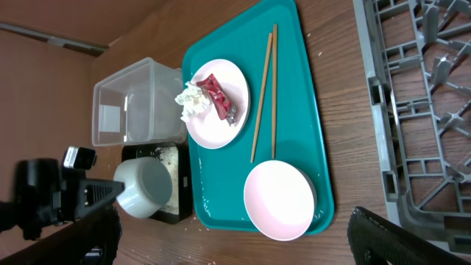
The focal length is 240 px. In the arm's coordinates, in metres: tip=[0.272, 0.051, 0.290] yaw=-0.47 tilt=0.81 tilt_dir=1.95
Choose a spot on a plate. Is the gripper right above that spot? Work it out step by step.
Plate: at (211, 132)
Going straight down, the gripper lands at: (367, 169)
Error right in the picture ~ -0.297 m
Error up in the picture ~ 0.061 m
Picture right, in the arm's axes = (cos(yaw), sin(yaw)) = (cos(-0.47), sin(-0.47)) = (0.892, -0.453)
Picture up, in the arm's axes = (-sin(yaw), cos(yaw)) = (0.453, 0.892)
Move = error right * picture right + error up * picture up = -0.297 * (0.892, -0.453) + 0.061 * (0.453, 0.892) = (-0.237, 0.189) m
Goal = tip + move = (0.272, 0.051) + (-0.237, 0.189) = (0.035, 0.240) m
Distance to move = sqrt((-0.237)**2 + 0.189**2) = 0.303 m
Lined up (within 0.02 m)? 0.303 >= 0.02, so no
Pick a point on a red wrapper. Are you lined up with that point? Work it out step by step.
Red wrapper: at (210, 85)
Going straight down, the gripper lands at: (367, 169)
Error right in the picture ~ -0.290 m
Error up in the picture ~ 0.160 m
Picture right, in the arm's axes = (cos(yaw), sin(yaw)) = (cos(-0.47), sin(-0.47)) = (0.892, -0.453)
Picture up, in the arm's axes = (-sin(yaw), cos(yaw)) = (0.453, 0.892)
Move = error right * picture right + error up * picture up = -0.290 * (0.892, -0.453) + 0.160 * (0.453, 0.892) = (-0.186, 0.274) m
Goal = tip + move = (0.272, 0.051) + (-0.186, 0.274) = (0.086, 0.325) m
Distance to move = sqrt((-0.186)**2 + 0.274**2) = 0.331 m
Lined up (within 0.02 m)? 0.331 >= 0.02, so no
